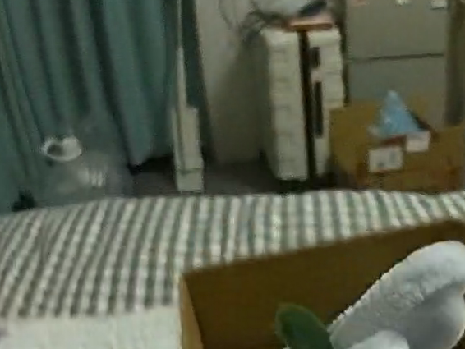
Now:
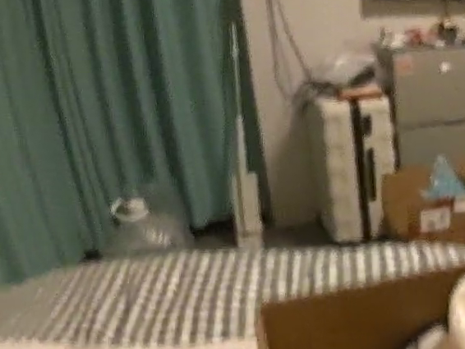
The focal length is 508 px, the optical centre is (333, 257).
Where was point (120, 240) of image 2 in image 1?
[51, 181]
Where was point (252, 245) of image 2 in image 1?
[190, 184]
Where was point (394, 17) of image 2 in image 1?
out of view
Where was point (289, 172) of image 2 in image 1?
[232, 106]
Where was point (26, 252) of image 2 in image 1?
out of view
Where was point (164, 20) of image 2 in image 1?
out of view
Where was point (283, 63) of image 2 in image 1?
out of view
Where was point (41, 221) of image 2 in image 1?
out of view
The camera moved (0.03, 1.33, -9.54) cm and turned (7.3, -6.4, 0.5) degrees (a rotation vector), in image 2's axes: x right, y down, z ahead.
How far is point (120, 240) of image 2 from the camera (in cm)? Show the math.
Same point in image 1: (51, 181)
Lens distortion: too large to triangulate
Estimated depth: about 163.6 cm
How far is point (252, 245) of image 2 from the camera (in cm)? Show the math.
Same point in image 1: (190, 184)
Lens distortion: too large to triangulate
Estimated depth: about 220.1 cm
